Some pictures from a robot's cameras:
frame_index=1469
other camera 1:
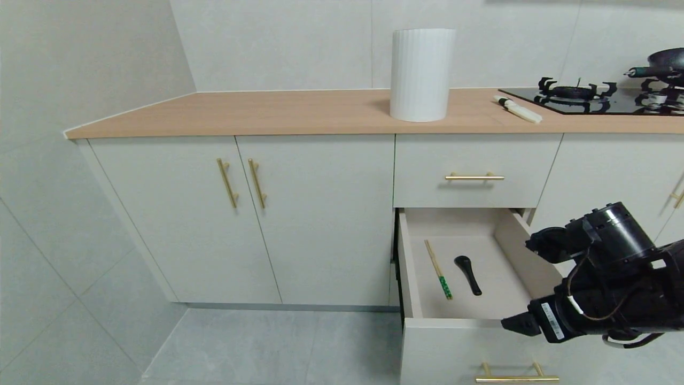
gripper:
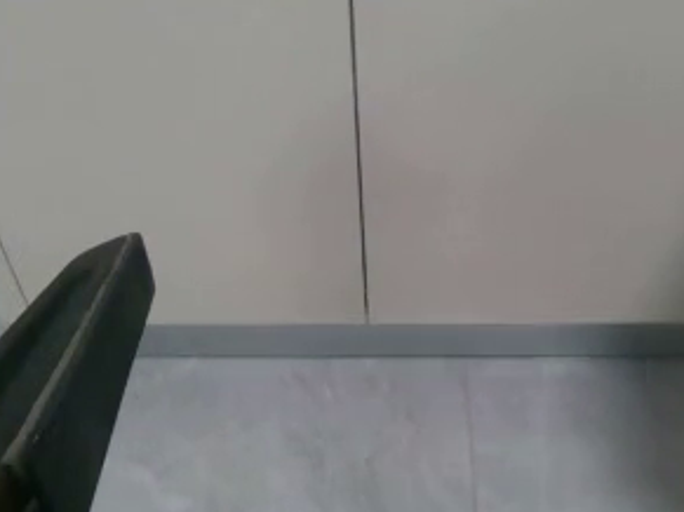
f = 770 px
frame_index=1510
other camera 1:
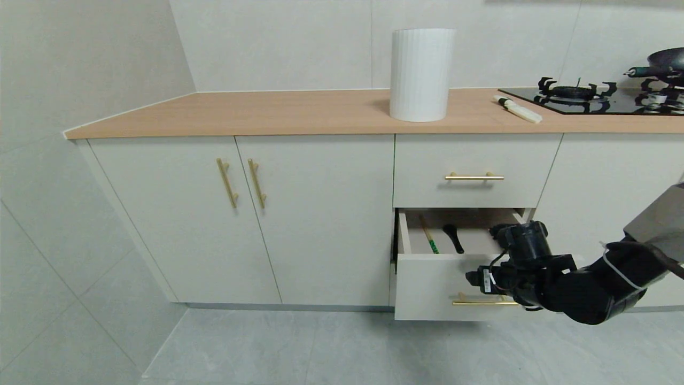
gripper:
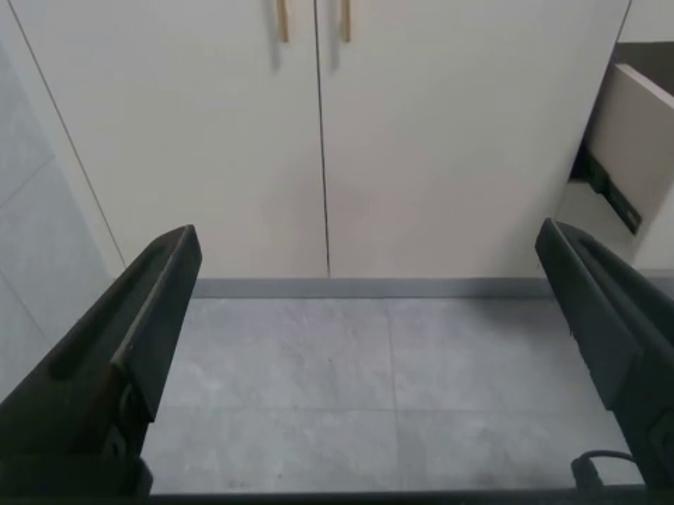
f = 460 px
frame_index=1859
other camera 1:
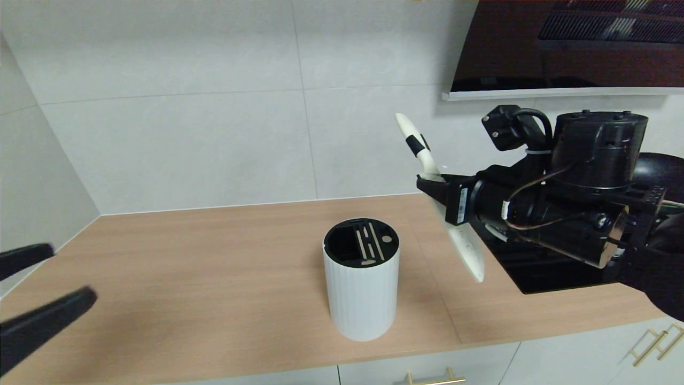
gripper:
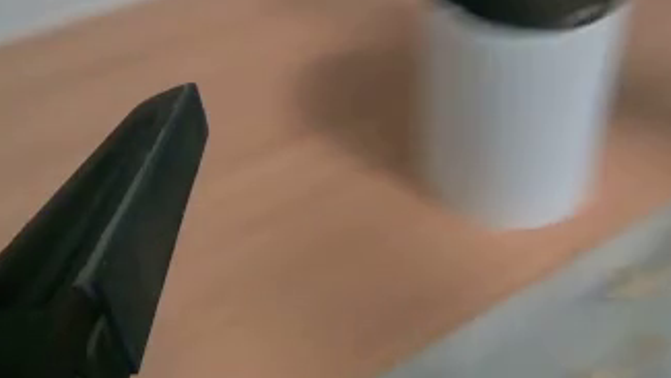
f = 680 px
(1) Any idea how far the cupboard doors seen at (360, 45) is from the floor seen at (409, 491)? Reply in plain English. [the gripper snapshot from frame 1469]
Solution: They're about 490 mm apart.
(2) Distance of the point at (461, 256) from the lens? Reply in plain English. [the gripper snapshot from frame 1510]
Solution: Roughly 883 mm.
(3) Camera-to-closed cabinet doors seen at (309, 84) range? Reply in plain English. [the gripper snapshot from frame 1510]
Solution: I'd say 662 mm.
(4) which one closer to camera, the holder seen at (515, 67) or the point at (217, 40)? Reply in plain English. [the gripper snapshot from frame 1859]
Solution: The holder seen at (515, 67) is nearer the lens.
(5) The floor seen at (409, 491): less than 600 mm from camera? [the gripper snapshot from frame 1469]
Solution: no
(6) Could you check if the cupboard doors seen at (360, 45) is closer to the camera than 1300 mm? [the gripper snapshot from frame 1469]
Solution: yes
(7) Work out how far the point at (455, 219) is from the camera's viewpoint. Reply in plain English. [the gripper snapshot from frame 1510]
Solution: I'd say 823 mm.
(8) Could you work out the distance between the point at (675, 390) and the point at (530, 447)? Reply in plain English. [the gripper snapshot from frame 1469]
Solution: ~217 mm
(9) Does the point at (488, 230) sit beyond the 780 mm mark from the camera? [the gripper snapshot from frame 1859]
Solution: no
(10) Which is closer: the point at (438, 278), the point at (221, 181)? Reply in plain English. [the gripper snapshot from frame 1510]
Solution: That's the point at (221, 181).
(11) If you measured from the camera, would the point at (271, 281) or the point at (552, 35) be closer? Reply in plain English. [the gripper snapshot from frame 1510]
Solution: That would be the point at (552, 35).
